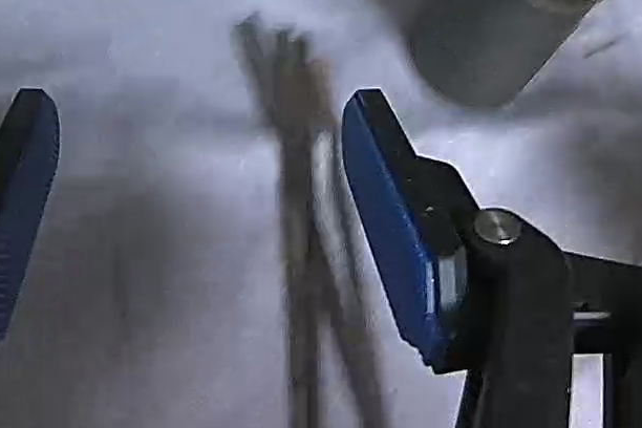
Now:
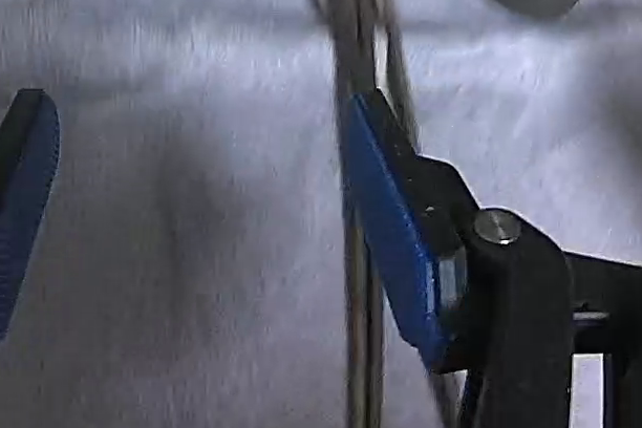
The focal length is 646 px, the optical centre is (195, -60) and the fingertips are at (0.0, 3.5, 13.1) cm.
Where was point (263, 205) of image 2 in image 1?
[214, 285]
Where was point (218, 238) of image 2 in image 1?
[174, 315]
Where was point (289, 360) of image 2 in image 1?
out of view
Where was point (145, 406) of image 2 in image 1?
out of view
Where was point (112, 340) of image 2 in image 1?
[77, 409]
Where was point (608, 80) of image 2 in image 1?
[552, 165]
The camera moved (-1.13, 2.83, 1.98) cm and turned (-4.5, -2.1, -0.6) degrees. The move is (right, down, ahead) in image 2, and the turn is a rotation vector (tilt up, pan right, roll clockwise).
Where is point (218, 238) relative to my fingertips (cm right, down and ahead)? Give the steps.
In image 1: (174, 315)
Lens distortion: too large to triangulate
Depth ≈ 22.7 cm
Right of the camera ≈ 0.9 cm
Down from the camera ≈ 11.3 cm
From the fingertips = (right, down, depth) - fingertips = (0.9, 11.3, 22.7) - (0.0, 3.5, 13.1) = (0.9, 7.8, 9.6) cm
Between the fingers? no
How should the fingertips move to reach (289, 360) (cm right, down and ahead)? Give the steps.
In image 1: out of view, so can't triangulate
Depth ≈ 19.8 cm
Right of the camera ≈ 3.4 cm
Down from the camera ≈ 15.3 cm
From the fingertips = (right, down, depth) - fingertips = (3.4, 15.3, 19.8) - (0.0, 3.5, 13.1) = (3.4, 11.8, 6.7) cm
Between the fingers? no
